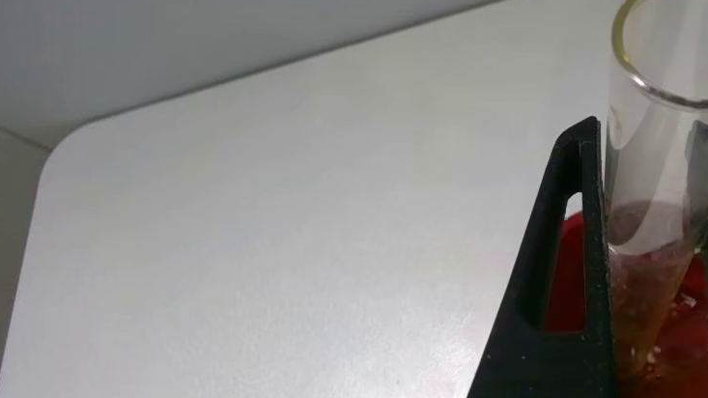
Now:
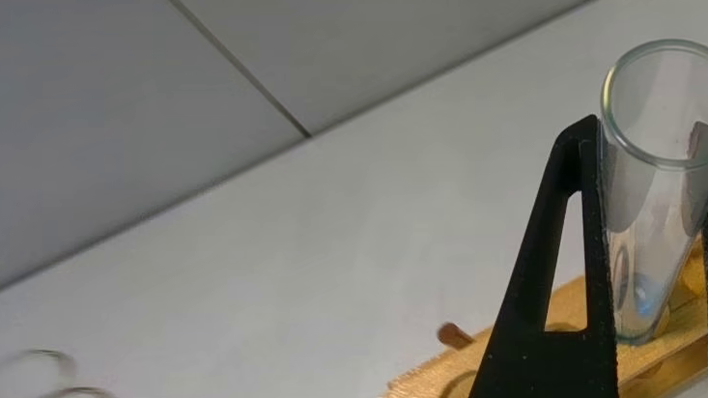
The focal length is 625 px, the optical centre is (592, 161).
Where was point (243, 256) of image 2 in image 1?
[604, 48]
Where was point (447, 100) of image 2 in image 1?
out of view
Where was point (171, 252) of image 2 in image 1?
[529, 32]
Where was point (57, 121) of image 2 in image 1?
out of view
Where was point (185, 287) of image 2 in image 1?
[545, 66]
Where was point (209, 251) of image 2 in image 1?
[568, 37]
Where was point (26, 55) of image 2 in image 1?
out of view
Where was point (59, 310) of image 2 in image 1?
[423, 65]
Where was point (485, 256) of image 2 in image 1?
out of view
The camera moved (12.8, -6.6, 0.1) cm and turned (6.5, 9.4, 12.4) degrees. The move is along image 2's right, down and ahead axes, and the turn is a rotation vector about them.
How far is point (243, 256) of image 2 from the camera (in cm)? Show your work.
Match in image 1: (604, 48)
Lens distortion: small
Without the rotation = (604, 48) rotated by (-6.5, -9.4, -12.4) degrees = (485, 130)
Shift in x = 485 − 243 = 242 px
Pixels from centre = 485 − 592 = -107 px
Depth = (focal length × move right − pixels from centre × move ahead) ÷ shift = (625 × 12.8 − (-107) × 0.1) ÷ 242 = (8000 − (-10.7)) ÷ 242 = 8010.7 ÷ 242 = 33.1 cm
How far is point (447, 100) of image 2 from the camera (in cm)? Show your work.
Match in image 1: out of view, so can't triangulate
Estimated depth ≈ 35.9 cm
